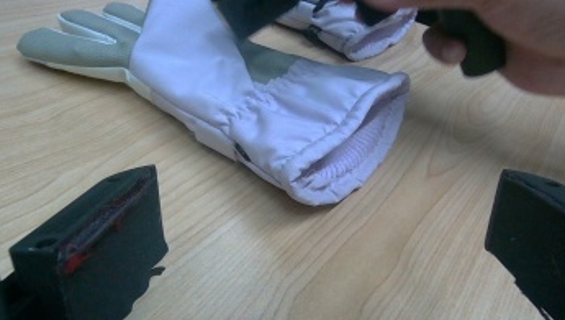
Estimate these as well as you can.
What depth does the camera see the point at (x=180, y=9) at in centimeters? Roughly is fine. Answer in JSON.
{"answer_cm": 21}
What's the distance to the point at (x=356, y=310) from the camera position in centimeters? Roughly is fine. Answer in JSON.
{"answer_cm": 13}
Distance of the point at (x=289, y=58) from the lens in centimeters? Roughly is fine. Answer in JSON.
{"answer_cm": 21}
